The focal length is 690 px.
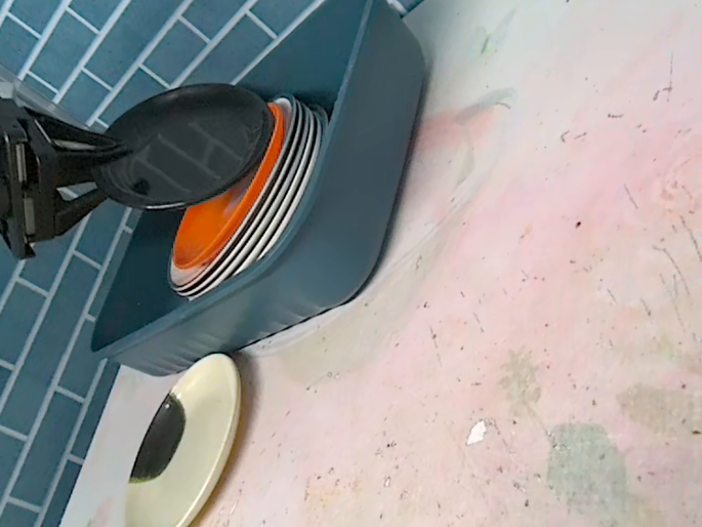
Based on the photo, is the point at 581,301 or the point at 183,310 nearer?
the point at 581,301

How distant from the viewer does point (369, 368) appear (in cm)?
41.0

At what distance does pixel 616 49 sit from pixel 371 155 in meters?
0.157

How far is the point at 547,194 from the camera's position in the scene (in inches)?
14.26

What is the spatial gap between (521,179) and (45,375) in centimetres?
64.1

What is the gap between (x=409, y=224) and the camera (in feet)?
1.493

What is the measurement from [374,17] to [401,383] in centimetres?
24.5

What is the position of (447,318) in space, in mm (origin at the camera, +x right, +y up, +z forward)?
(54, -30, 376)

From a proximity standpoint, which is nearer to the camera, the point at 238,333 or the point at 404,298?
the point at 404,298

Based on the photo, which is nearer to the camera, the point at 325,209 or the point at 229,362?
the point at 325,209

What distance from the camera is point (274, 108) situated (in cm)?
56.6

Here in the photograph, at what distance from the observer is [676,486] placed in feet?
0.742

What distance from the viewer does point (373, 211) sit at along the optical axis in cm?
45.2

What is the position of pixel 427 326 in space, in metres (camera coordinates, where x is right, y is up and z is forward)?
(0.045, -0.035, 0.385)

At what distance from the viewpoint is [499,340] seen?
1.093 feet

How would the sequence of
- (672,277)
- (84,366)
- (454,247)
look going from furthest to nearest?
(84,366)
(454,247)
(672,277)

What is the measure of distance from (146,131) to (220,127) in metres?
0.057

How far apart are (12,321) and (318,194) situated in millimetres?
553

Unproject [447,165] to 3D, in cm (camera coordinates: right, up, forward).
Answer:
(6.5, 5.6, 45.8)

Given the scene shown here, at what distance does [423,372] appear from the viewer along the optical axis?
36.8 cm

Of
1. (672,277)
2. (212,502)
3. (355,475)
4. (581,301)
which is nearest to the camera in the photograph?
(672,277)

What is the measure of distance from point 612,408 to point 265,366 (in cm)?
30.4

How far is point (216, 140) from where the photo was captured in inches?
21.79
